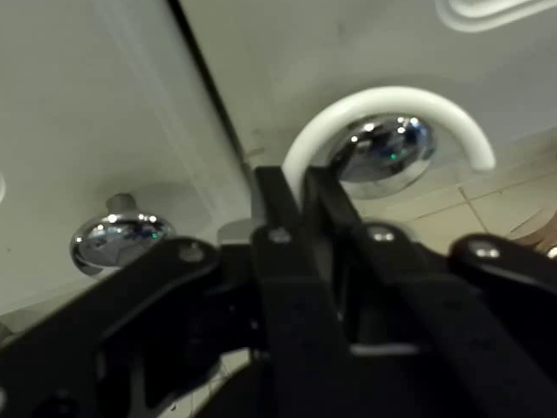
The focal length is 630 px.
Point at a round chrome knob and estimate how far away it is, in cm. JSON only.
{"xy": [115, 238], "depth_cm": 17.9}
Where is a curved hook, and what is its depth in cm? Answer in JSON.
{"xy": [407, 101], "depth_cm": 16.7}
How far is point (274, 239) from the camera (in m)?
0.125
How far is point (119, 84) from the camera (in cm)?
15.9
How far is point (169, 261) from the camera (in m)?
0.116
